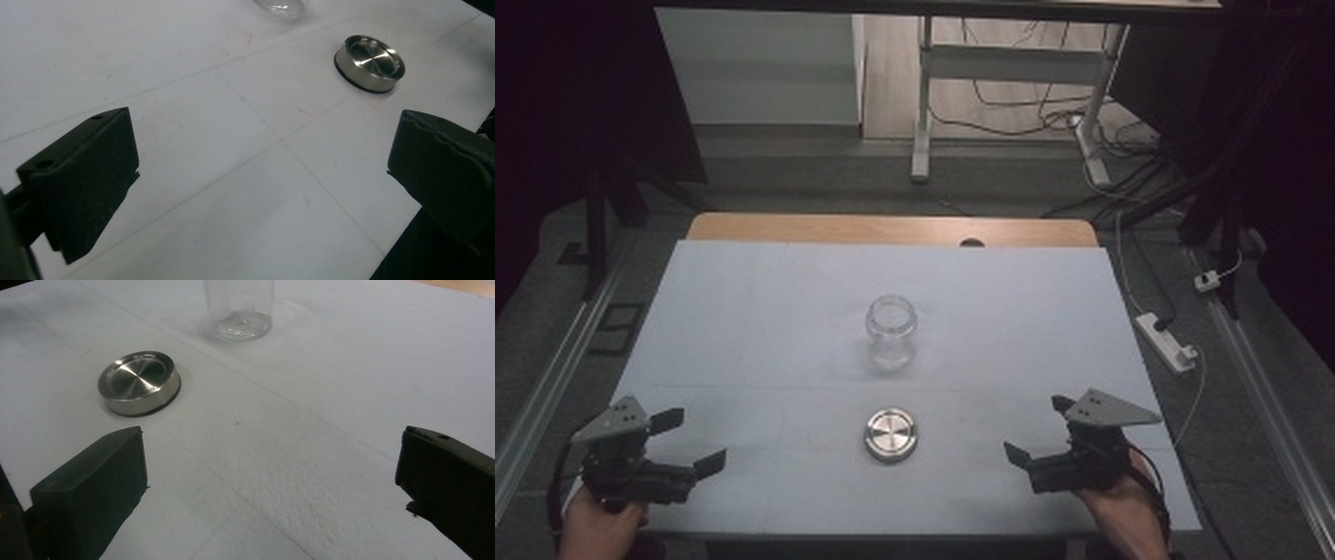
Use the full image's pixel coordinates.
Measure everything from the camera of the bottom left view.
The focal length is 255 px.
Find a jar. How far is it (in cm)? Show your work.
Location: (238, 308)
Edge pixels: (208, 310), (272, 310)
Span in the image = 272 − 208 = 64 px
Actual span ≈ 7.2 cm
Depth = focal length × actual span / span in the image = 255 × 7.2 / 64 = 28.7 cm
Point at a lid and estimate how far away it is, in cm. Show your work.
Location: (139, 382)
Edge pixels: (107, 400), (174, 366)
Span in the image = √((174 − 107)² + (400 − 366)²) = 75 px
Actual span ≈ 6.5 cm
Depth = focal length × actual span / span in the image = 255 × 6.5 / 75 = 22.1 cm
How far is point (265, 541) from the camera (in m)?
0.155
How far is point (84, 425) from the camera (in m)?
0.224
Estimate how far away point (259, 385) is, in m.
0.243
